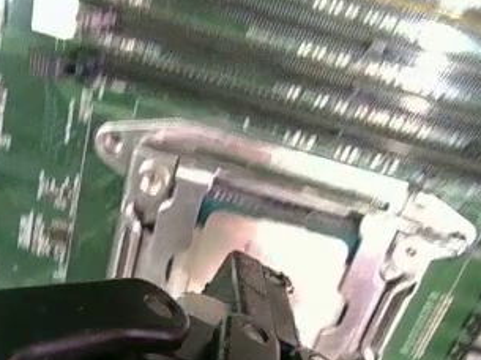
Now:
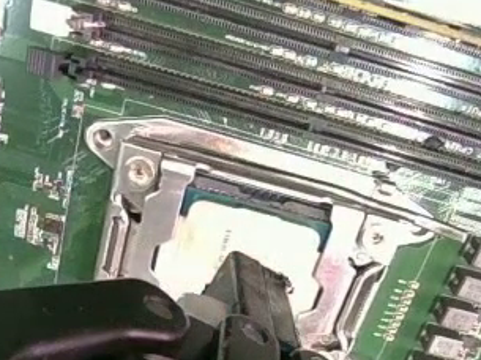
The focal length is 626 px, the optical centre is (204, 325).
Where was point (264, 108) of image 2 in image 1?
[289, 110]
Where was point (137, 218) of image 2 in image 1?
[150, 228]
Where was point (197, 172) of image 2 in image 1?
[216, 180]
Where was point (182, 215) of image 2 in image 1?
[198, 226]
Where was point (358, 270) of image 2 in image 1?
[388, 285]
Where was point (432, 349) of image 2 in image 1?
out of view
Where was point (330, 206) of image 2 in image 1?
[360, 216]
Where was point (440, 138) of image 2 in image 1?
out of view
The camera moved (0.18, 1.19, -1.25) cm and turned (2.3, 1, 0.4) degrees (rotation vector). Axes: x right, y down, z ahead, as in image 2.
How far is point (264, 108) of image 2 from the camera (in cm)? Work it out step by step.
Match in image 1: (289, 110)
Lens distortion: small
Without the rotation = (289, 110) rotated by (-2.3, -1, -0.4) degrees = (275, 138)
Shift in y = 138 − 108 = 30 px
Pixels from centre = 138 − 325 = -187 px
Depth = (focal length × move down − pixels from centre × move ahead) ÷ shift = (626 × 1.19 − (-187) × (-1.25)) ÷ 30 = (744.94 − 233.75) ÷ 30 = 511.19 ÷ 30 = 17.0 cm
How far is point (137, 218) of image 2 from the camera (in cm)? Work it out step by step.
Match in image 1: (150, 228)
Lens distortion: small
Without the rotation = (150, 228) rotated by (-2.3, -1, -0.4) degrees = (139, 254)
Shift in y = 254 − 218 = 36 px
Pixels from centre = 254 − 325 = -71 px
Depth = (focal length × move down − pixels from centre × move ahead) ÷ shift = (626 × 1.19 − (-71) × (-1.25)) ÷ 36 = (744.94 − 88.75) ÷ 36 = 656.19 ÷ 36 = 18.2 cm
